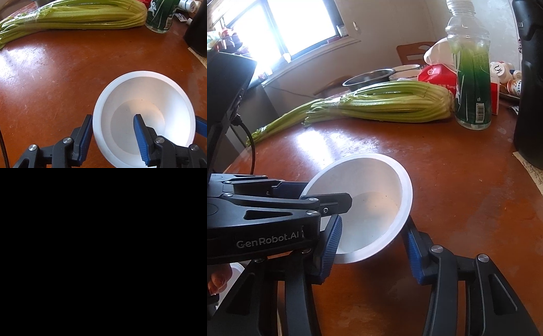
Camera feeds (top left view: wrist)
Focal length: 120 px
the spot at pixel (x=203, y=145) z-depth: 126 mm
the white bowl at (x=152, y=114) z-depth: 143 mm
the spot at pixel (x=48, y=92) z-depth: 173 mm
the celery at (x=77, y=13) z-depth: 204 mm
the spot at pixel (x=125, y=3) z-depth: 200 mm
